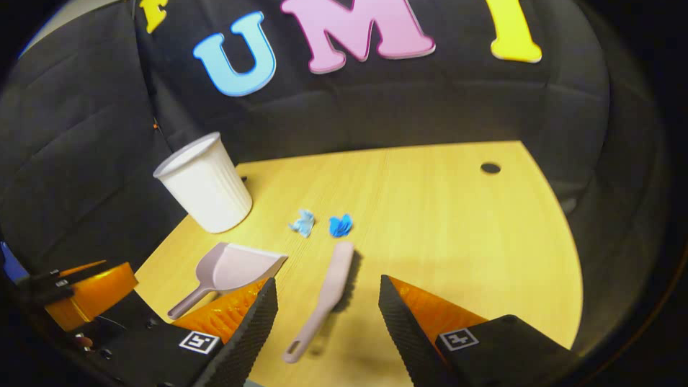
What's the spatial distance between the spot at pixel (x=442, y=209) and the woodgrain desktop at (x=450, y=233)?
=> 7.4 cm
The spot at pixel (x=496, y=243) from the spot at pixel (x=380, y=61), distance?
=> 57.5 cm
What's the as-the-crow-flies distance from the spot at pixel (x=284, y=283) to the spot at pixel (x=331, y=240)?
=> 14.0 cm
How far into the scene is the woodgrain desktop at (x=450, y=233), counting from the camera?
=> 40.6 cm
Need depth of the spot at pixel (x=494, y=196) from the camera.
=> 44.7 cm
